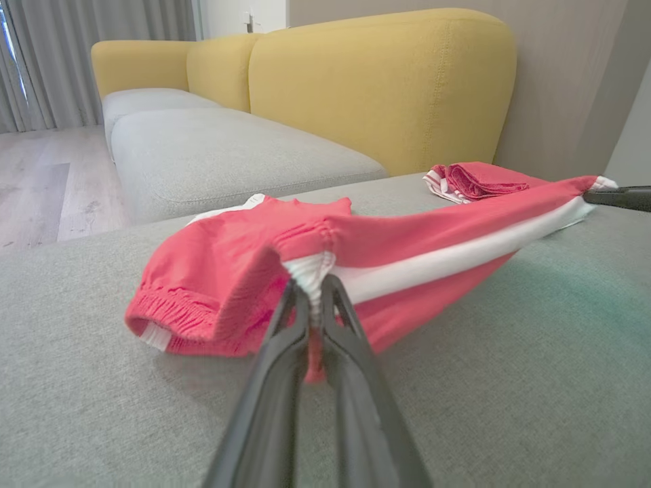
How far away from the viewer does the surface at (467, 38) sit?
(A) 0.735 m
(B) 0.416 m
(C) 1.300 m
A

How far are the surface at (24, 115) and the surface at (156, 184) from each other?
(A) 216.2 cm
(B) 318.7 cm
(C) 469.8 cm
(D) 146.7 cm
B

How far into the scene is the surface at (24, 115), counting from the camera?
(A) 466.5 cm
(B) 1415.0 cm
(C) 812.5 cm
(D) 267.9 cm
D

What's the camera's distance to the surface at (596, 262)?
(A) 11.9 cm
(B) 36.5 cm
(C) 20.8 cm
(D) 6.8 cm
B

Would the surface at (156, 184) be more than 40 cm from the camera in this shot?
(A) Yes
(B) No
A

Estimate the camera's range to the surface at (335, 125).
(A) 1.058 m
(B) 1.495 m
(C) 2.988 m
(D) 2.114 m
A

